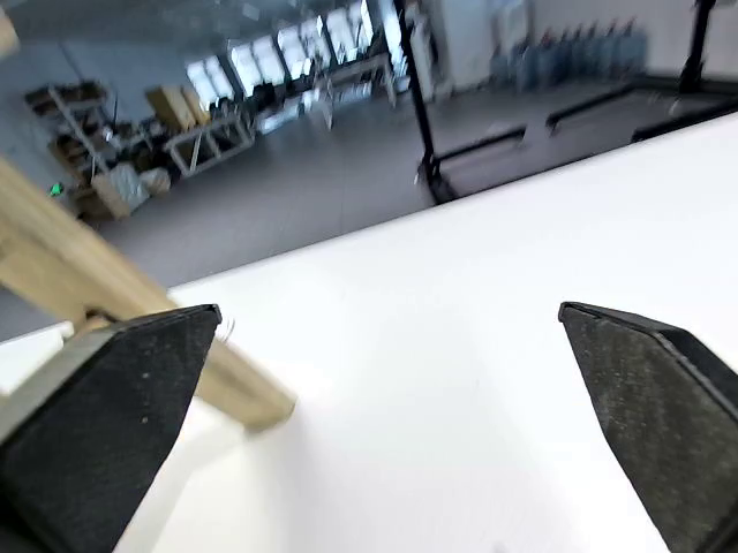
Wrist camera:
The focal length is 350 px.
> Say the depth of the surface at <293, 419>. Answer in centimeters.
23.7 cm from the camera.
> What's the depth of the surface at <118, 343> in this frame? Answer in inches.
I'd estimate 2.6 in.
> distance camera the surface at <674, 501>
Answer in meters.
Approximately 0.061 m.
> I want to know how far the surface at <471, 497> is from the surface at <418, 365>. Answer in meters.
Estimated: 0.092 m.
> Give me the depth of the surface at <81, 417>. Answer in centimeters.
5.7 cm or so.
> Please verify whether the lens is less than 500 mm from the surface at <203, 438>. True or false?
true
